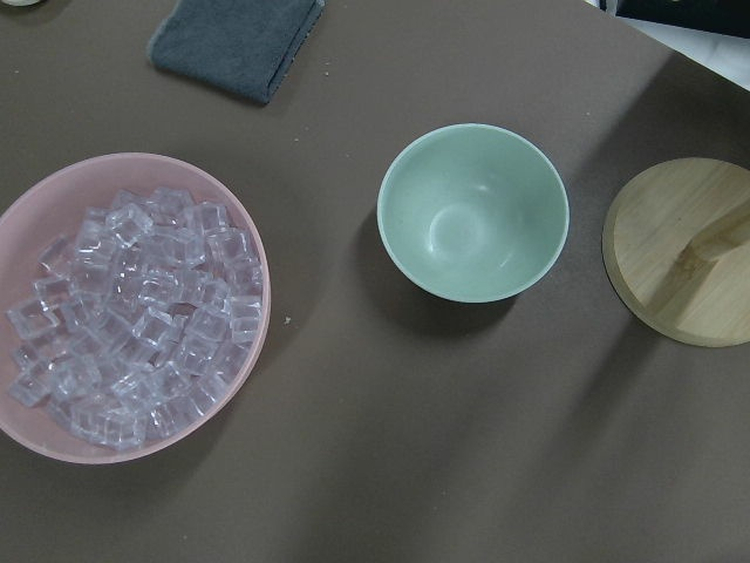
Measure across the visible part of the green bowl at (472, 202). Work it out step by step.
Actual size ≈ 13.4 cm
Opposite edges: (377, 213), (567, 213)
Apparent size = 567 - 377 = 190 px
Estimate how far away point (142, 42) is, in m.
0.503
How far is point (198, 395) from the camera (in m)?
0.347
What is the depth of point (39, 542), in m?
0.397
